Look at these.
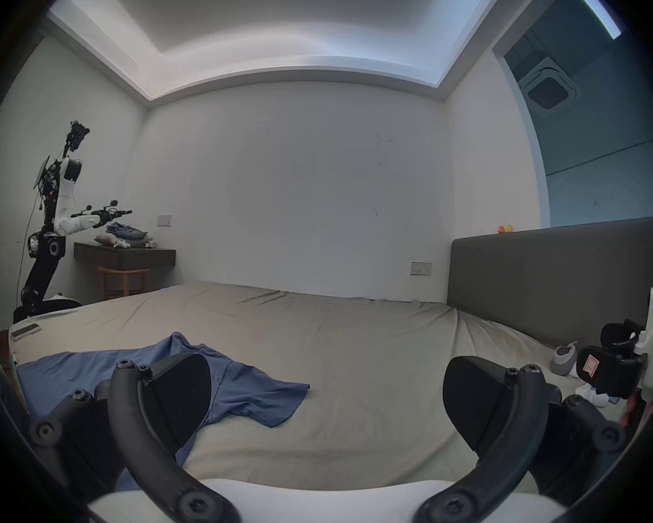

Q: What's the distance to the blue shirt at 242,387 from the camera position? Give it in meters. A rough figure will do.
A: 0.4 metres
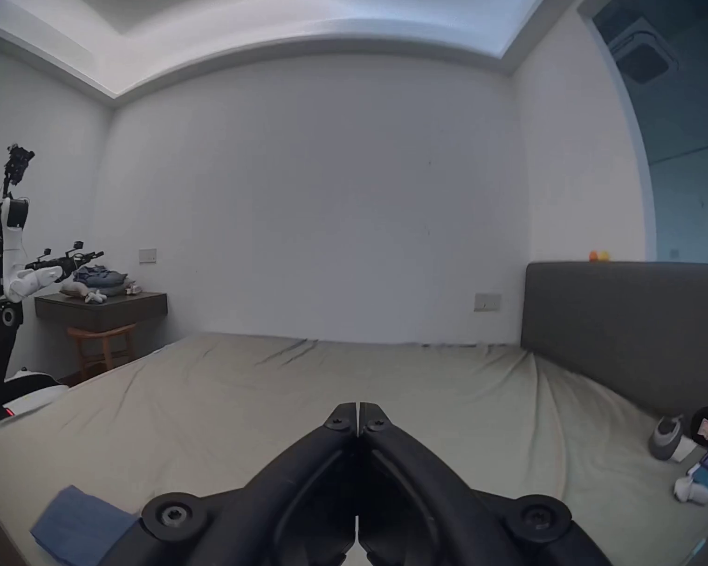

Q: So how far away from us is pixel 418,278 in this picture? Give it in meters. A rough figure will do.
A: 1.4 metres
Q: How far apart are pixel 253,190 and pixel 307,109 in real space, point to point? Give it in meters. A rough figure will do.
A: 0.6 metres
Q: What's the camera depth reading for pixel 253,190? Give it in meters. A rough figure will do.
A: 1.4 metres
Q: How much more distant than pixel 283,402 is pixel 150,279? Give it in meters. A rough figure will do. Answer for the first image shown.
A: 1.0 metres
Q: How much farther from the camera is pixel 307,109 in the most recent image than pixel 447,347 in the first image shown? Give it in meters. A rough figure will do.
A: 0.7 metres
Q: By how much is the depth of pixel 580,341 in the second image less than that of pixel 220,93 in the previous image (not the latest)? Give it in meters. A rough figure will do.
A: 0.6 metres
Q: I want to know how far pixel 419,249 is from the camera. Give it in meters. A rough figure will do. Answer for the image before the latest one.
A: 1.5 metres
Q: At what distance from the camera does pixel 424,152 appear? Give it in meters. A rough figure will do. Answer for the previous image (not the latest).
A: 1.4 metres
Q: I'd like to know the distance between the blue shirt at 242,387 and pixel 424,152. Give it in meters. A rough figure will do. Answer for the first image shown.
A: 1.9 metres
